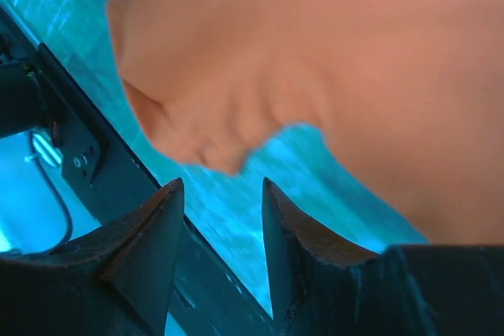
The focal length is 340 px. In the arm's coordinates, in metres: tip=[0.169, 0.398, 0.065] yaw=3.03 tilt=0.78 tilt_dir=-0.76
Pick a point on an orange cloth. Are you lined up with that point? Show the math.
Orange cloth: at (368, 41)
Going straight down, the gripper lands at: (283, 148)
Error right in the picture ≈ 0.038 m
Error up in the picture ≈ 0.060 m
Picture right, in the arm's axes = (cos(yaw), sin(yaw)) = (cos(3.03), sin(3.03)) = (-0.994, 0.111)
Picture up, in the arm's axes = (-sin(yaw), cos(yaw)) = (-0.111, -0.994)
Move = error right × picture right + error up × picture up = 0.038 × (-0.994, 0.111) + 0.060 × (-0.111, -0.994) = (-0.044, -0.055) m
New position = tip + move = (0.169, 0.398) + (-0.044, -0.055) = (0.125, 0.343) m
Distance to move = √((-0.044)² + (-0.055)²) = 0.070 m
Lined up (within 0.02 m)? 0.070 ≥ 0.02, so no
